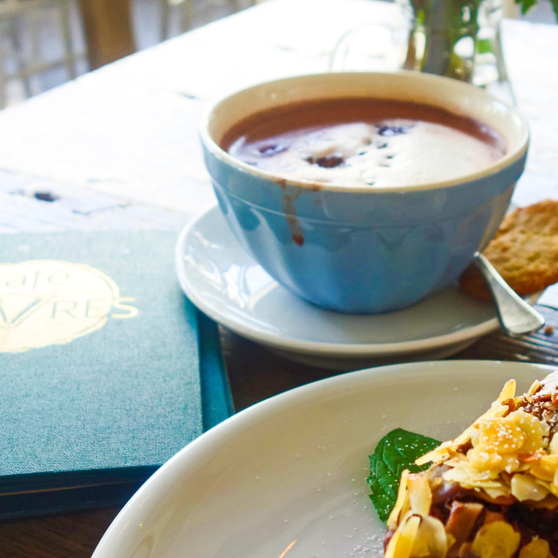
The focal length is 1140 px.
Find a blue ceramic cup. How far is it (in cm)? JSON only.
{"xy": [364, 218], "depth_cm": 43.0}
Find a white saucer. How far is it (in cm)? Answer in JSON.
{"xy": [309, 323], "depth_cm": 46.9}
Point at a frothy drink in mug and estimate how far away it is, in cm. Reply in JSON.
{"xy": [365, 143], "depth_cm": 48.4}
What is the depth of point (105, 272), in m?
0.497
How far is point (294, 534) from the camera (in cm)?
37.4
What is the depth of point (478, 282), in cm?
48.6
